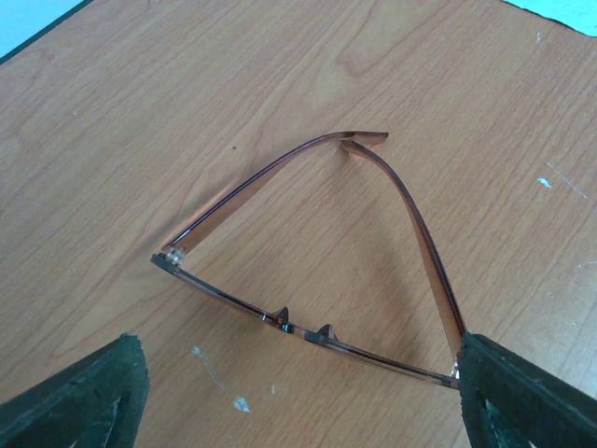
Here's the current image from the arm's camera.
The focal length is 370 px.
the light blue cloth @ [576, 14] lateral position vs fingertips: right 19.6 centimetres
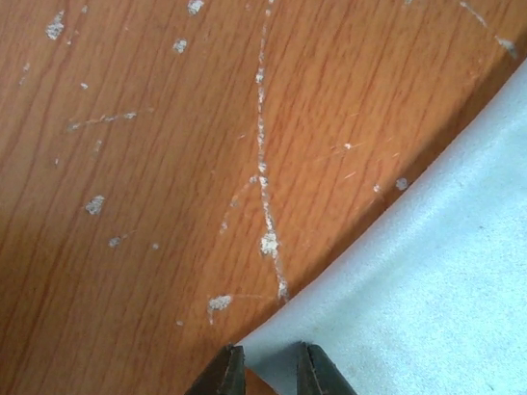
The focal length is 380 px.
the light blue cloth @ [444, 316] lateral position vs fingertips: right 4.3 centimetres
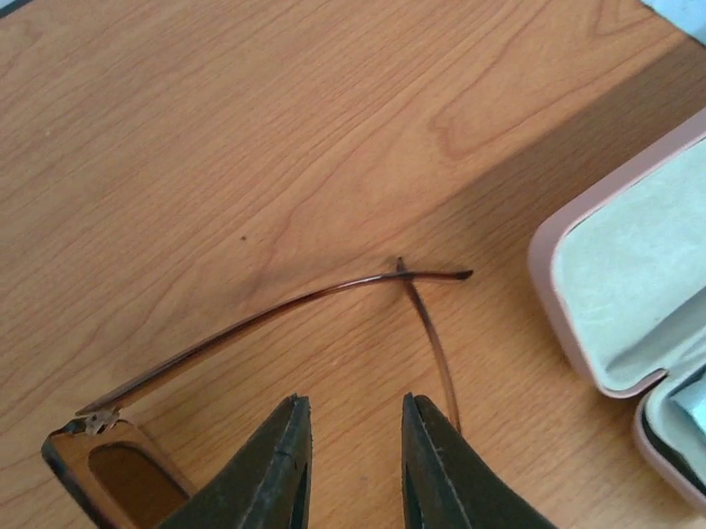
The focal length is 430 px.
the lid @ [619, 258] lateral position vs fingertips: right 9.1 centimetres
